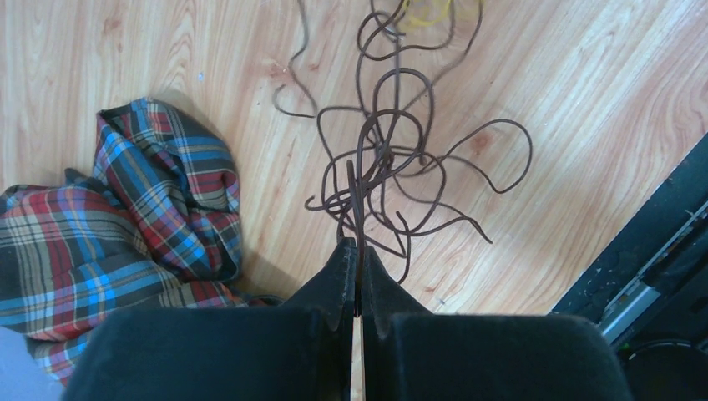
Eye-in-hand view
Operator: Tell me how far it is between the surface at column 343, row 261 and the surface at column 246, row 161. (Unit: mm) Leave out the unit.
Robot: 245
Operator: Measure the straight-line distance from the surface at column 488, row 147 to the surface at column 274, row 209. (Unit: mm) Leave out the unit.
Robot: 195
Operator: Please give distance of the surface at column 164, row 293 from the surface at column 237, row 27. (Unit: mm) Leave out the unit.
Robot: 222
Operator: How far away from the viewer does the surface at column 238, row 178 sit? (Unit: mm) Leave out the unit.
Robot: 340
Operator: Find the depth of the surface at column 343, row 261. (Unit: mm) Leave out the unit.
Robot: 116
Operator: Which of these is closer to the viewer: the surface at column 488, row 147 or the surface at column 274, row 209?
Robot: surface at column 488, row 147
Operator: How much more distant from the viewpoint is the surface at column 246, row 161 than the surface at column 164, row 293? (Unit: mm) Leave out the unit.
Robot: 54
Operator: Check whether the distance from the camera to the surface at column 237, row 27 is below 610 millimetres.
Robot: Yes.
